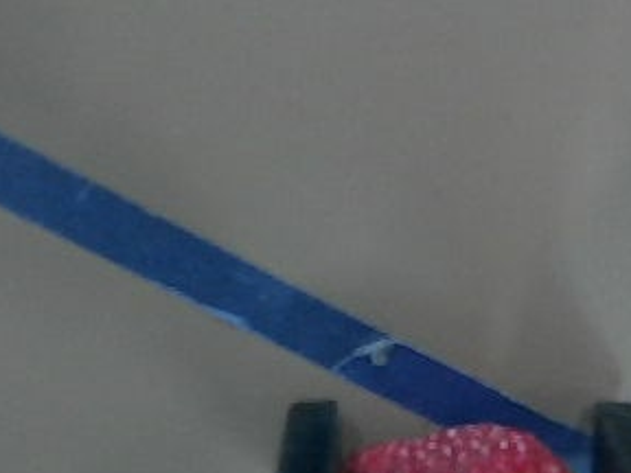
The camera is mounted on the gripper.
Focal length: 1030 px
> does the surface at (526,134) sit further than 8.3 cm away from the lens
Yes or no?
yes
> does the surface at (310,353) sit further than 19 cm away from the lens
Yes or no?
no
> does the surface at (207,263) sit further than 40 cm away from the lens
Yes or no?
no
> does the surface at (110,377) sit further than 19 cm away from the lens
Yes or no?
no
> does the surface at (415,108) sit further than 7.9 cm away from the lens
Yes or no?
yes
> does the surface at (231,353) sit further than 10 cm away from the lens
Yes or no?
yes
